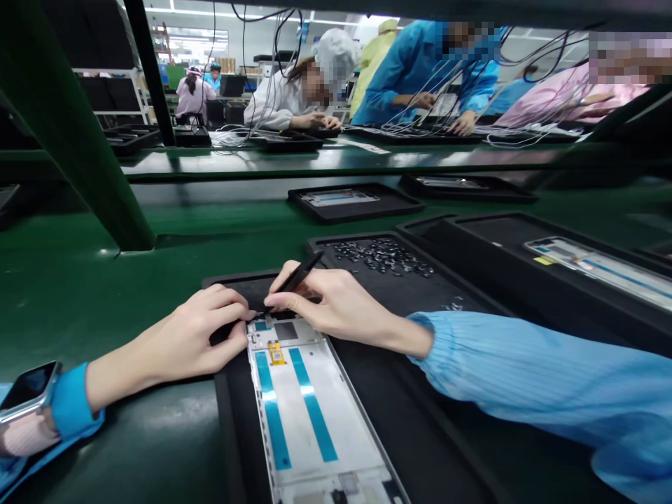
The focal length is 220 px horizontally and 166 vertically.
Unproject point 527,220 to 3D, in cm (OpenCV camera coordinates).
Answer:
(26.8, -6.3, 46.7)

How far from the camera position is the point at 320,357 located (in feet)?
0.675

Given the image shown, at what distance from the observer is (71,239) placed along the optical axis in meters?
0.213

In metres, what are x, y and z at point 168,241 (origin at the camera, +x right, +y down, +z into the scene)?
(-0.245, -0.022, 0.272)

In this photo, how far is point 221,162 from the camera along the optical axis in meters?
0.702

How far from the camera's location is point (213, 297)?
0.562ft

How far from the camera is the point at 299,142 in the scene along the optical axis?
0.801 metres

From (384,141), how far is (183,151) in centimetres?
93.0

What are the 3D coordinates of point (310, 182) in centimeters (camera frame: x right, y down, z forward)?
(-13.6, -51.9, 126.9)

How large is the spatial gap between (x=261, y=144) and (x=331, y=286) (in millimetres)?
825

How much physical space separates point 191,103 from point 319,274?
143.94 inches

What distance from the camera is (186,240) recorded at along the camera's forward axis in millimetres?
283

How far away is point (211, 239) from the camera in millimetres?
302

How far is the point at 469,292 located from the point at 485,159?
4.811ft

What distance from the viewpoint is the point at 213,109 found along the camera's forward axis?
2.230m

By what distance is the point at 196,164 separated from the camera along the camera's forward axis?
0.690m

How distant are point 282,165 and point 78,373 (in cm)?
126.3
